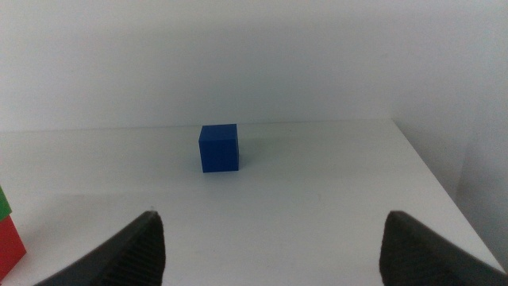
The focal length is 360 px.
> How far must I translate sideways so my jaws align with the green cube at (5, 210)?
About 24.2 cm to the left, I think.
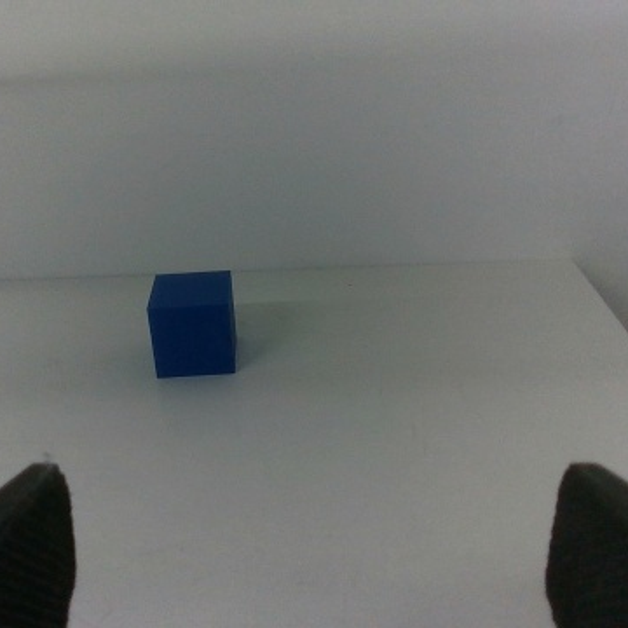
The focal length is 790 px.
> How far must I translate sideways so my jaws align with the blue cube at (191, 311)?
About 5.7 cm to the left, I think.
